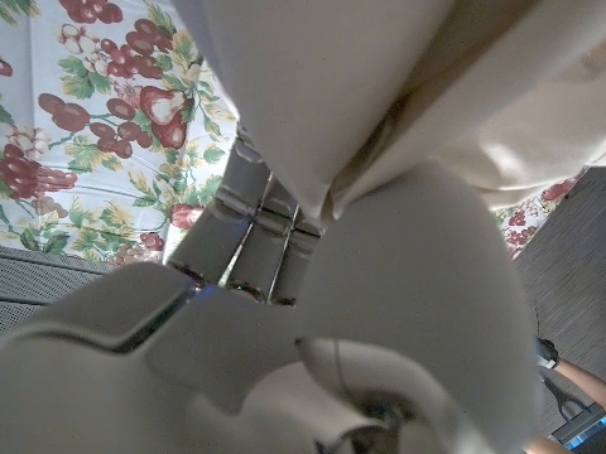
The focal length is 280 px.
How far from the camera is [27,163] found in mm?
459

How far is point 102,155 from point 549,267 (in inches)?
79.30

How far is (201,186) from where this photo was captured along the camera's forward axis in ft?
1.770

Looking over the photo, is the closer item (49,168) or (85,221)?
(49,168)

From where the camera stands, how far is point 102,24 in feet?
1.351

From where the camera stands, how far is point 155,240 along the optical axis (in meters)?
0.579

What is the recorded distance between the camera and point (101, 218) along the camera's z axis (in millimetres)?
543

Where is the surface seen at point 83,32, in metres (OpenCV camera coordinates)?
(-0.289, -0.240, 0.408)

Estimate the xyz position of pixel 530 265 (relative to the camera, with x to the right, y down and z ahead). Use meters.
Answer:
(1.362, 0.213, 1.545)

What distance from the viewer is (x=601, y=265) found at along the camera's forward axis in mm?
1294

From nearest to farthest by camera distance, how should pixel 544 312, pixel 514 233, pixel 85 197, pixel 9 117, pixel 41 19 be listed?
pixel 41 19 < pixel 9 117 < pixel 85 197 < pixel 514 233 < pixel 544 312

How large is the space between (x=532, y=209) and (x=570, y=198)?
98.3cm

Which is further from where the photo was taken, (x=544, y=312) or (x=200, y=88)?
(x=544, y=312)

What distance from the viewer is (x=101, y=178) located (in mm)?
508

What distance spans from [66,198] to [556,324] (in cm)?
205.8

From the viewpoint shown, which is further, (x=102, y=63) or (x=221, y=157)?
(x=221, y=157)

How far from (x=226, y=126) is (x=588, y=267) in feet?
6.116

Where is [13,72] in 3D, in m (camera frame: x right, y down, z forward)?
(-0.372, -0.185, 0.405)

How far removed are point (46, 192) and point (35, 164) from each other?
4.5 cm

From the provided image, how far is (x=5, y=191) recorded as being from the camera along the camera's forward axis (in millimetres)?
475

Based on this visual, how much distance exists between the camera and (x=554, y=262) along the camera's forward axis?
145.4 centimetres

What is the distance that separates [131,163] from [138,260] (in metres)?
0.187

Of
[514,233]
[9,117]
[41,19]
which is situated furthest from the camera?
[514,233]
